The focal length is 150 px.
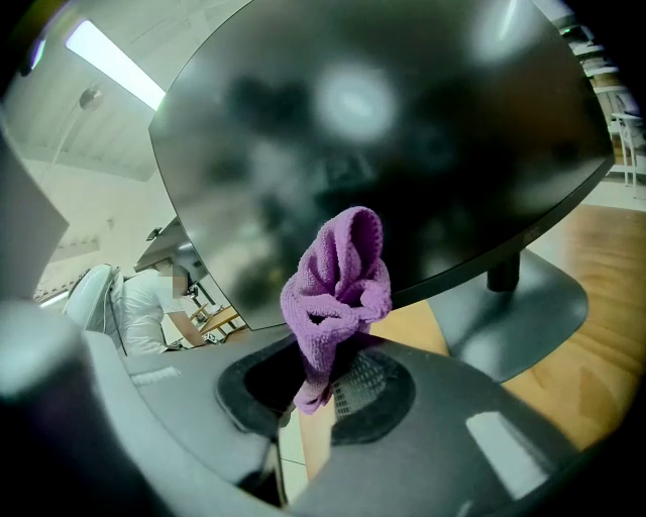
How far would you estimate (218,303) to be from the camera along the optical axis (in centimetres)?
163.3

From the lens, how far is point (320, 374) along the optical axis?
0.09m

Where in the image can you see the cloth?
[338,287]

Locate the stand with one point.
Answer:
(524, 298)

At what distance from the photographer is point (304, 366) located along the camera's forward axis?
0.286 ft

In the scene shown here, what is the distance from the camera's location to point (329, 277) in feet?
0.31

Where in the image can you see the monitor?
(404, 132)

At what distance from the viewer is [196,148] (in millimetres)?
104
